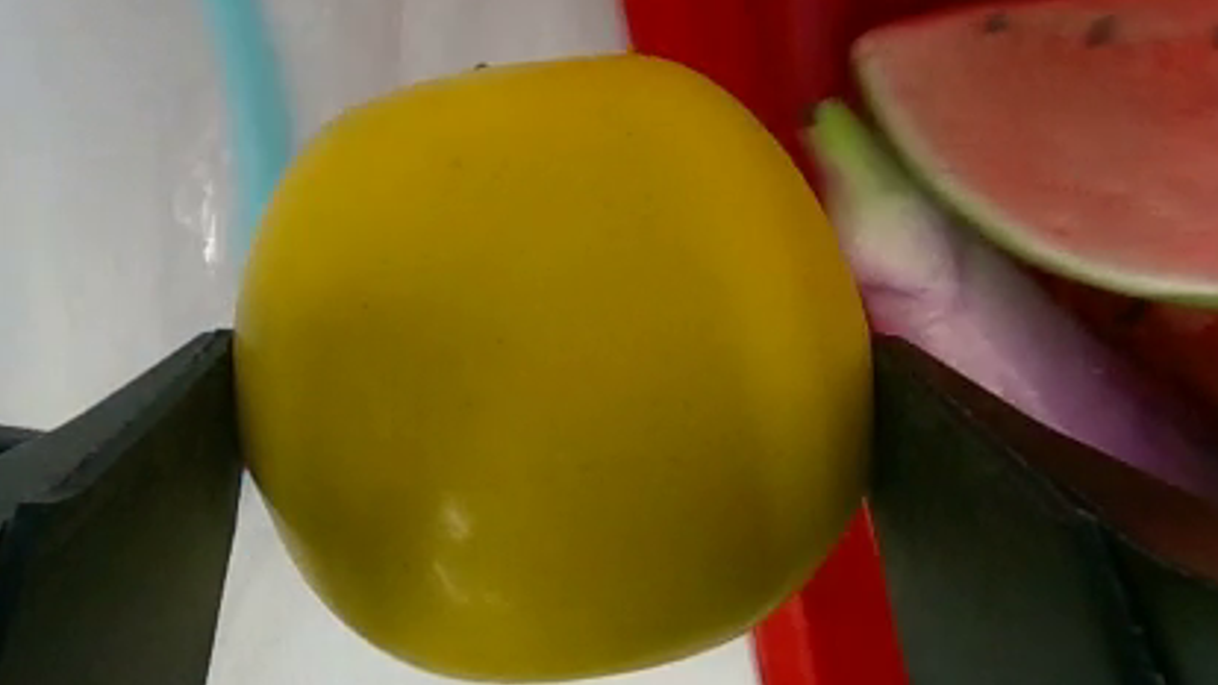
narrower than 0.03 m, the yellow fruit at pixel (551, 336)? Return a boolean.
false

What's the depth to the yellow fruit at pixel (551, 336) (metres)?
approx. 0.119 m

